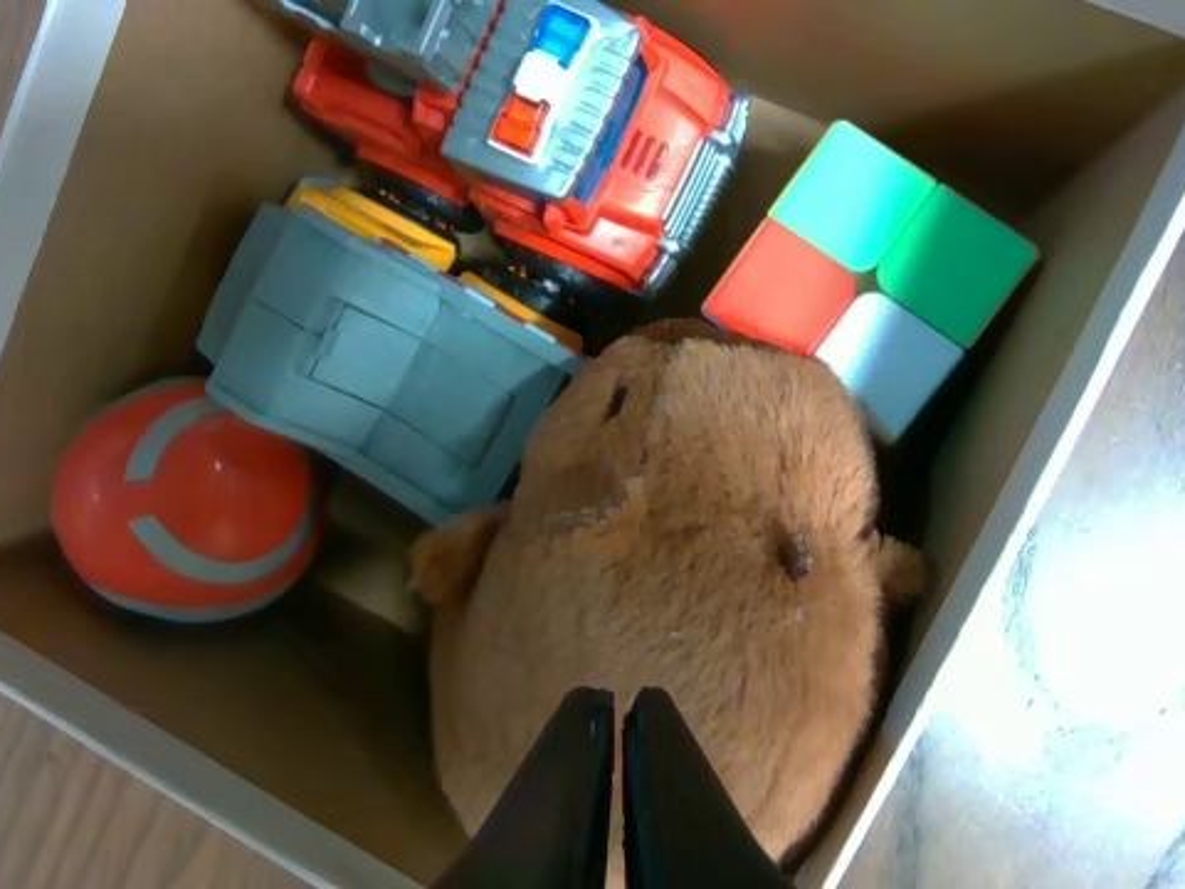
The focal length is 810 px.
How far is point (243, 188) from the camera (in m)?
0.204
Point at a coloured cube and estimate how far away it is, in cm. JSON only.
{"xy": [872, 272], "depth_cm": 16.8}
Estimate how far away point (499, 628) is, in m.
0.144
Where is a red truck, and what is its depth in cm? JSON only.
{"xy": [549, 112], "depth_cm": 15.7}
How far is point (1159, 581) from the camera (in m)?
0.205
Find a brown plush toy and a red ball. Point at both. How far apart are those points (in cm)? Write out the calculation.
Brown plush toy: at (702, 544), depth: about 13.0 cm
Red ball: at (181, 495), depth: about 16.8 cm
Gap in the image plane: about 10.5 cm
Depth gap = 16.8 - 13.0 = 3.8 cm
Straight-line distance = sqrt(gap in the image plane^2 + depth gap^2) = sqrt(10.5^2 + 3.8^2) = 11.2 cm
